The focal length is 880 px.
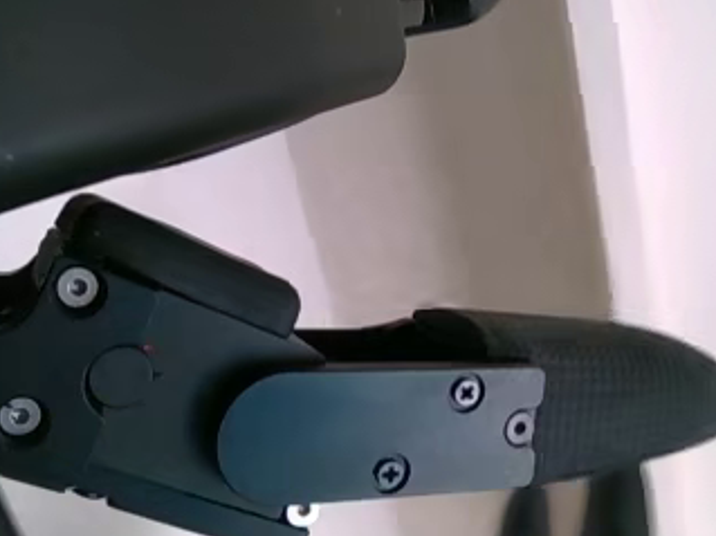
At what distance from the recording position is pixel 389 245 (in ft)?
2.205

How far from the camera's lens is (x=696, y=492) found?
748mm

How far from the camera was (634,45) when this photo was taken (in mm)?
595

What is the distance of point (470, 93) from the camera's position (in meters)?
0.614

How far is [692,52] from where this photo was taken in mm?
595

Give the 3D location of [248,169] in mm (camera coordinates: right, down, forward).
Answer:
(-72, -65, 574)

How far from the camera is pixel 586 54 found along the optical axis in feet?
1.912

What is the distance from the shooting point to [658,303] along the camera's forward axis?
2.211ft

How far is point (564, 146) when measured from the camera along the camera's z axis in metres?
0.622

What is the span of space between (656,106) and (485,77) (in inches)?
4.68

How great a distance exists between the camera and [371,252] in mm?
675

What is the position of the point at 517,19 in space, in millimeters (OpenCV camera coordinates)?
(105, -165, 585)

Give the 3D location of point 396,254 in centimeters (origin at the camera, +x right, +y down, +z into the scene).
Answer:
(2.9, -1.0, 67.5)
